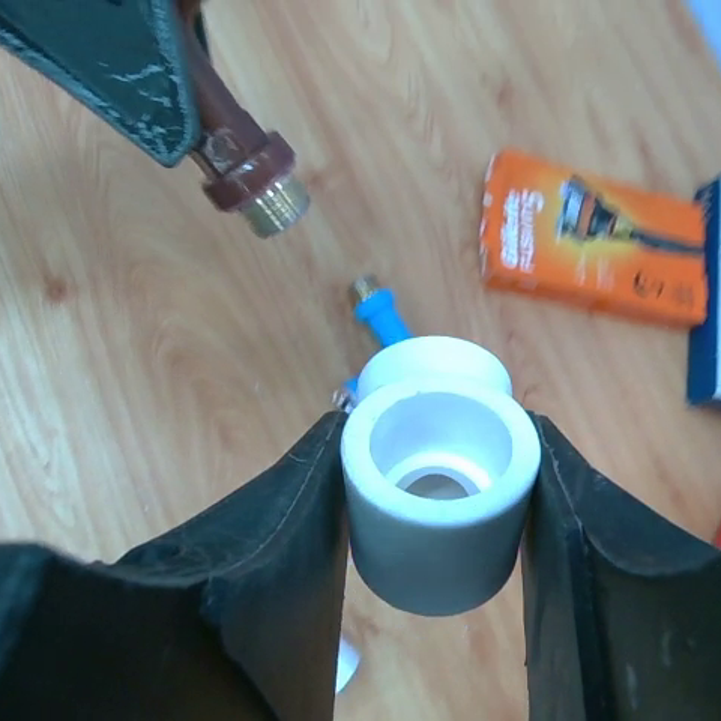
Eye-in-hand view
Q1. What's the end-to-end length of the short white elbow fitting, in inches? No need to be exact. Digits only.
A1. 2

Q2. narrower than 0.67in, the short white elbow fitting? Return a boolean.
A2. false

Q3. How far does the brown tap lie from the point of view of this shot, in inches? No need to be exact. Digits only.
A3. 7

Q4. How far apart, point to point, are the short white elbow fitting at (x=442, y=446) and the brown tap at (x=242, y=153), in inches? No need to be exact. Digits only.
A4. 4

